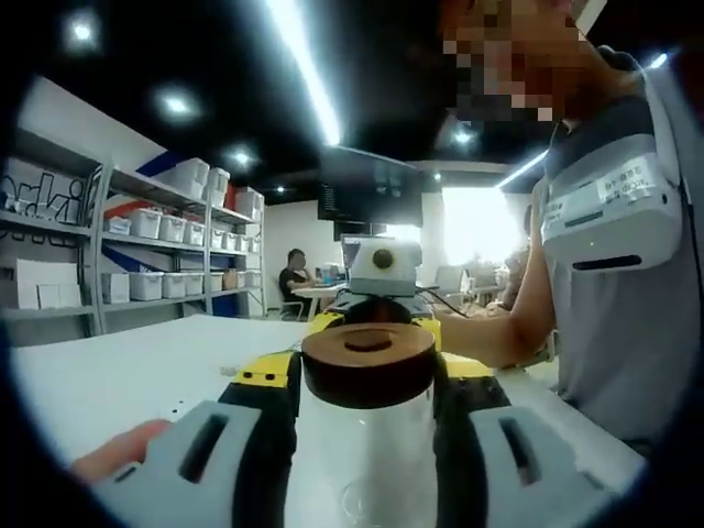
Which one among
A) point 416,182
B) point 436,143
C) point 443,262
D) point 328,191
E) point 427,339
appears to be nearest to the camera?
point 427,339

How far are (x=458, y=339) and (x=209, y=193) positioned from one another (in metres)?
2.975

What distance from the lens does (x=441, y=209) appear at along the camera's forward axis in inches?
177.88

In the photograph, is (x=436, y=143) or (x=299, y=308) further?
(x=436, y=143)

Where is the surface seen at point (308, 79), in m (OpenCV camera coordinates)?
(-0.456, -1.608, 1.605)

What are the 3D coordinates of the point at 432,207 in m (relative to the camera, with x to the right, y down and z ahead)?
(1.508, -1.049, 4.536)

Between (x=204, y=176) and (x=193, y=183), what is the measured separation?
233 mm

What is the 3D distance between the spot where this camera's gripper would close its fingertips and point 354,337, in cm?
0.7

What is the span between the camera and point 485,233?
435.2 centimetres

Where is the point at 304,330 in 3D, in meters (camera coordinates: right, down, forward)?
(-0.203, 0.266, 0.816)

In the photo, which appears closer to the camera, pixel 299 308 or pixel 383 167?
pixel 383 167

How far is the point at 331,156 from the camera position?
0.944 metres

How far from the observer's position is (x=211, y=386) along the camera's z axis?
13.15 inches

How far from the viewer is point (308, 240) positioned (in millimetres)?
4650

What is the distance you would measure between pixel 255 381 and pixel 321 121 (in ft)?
8.943

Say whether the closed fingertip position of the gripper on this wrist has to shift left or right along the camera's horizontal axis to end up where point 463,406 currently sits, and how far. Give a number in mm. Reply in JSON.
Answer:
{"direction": "right", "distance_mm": 39}

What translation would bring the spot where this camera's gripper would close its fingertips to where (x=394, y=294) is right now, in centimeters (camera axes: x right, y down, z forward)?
(4.6, -0.6, 15.9)

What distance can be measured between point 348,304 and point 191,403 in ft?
1.087

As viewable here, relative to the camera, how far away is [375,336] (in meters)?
0.130

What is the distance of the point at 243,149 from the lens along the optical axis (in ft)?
10.075

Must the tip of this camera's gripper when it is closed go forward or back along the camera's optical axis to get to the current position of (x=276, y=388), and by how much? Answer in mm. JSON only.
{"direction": "back", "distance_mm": 50}

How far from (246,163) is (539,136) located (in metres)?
5.044

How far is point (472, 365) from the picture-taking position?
3.56 inches

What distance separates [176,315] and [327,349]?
9.990ft

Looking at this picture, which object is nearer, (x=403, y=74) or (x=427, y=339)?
(x=427, y=339)

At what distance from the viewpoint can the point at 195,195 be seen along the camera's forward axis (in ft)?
6.909

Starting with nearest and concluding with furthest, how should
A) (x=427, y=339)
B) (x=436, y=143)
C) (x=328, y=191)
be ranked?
1. (x=427, y=339)
2. (x=328, y=191)
3. (x=436, y=143)
